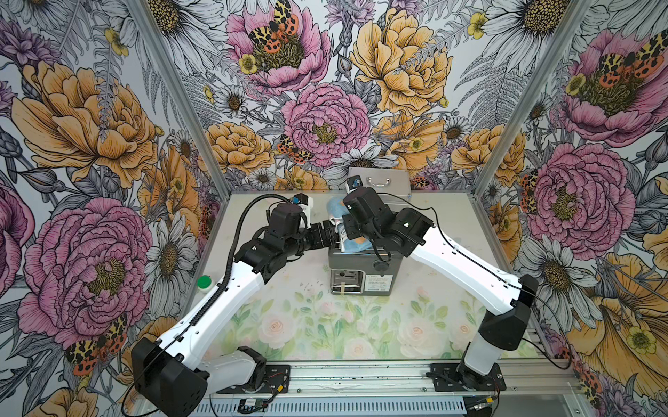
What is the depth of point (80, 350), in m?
0.573
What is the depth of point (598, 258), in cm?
69.5
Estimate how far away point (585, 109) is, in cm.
72.5
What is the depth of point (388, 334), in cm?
83.8
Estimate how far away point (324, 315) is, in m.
0.878
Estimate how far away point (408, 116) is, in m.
0.986
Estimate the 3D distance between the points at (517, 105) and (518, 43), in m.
0.214
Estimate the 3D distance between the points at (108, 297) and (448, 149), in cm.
120.5
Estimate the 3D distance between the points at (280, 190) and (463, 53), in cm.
89.7
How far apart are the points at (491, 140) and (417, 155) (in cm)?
29.4
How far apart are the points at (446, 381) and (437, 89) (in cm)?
92.3
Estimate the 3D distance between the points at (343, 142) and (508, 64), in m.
0.607
